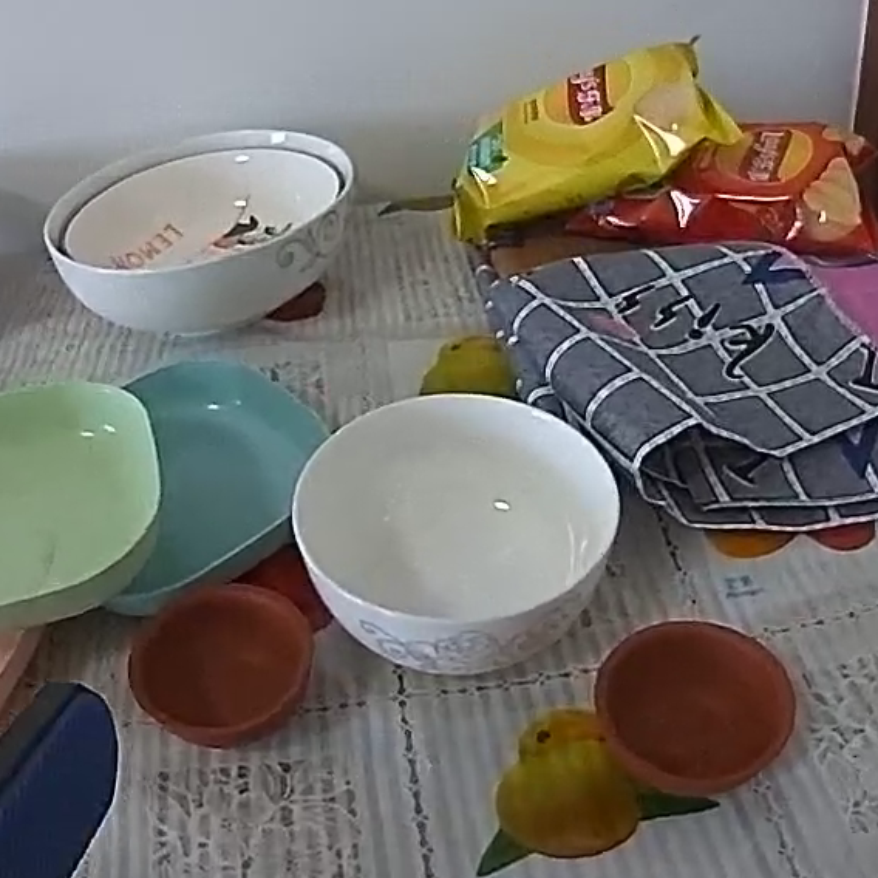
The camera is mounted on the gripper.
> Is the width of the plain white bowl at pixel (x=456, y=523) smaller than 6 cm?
no
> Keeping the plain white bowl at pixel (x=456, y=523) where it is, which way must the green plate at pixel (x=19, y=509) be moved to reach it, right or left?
right
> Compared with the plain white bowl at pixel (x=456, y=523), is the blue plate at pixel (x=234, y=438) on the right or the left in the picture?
left
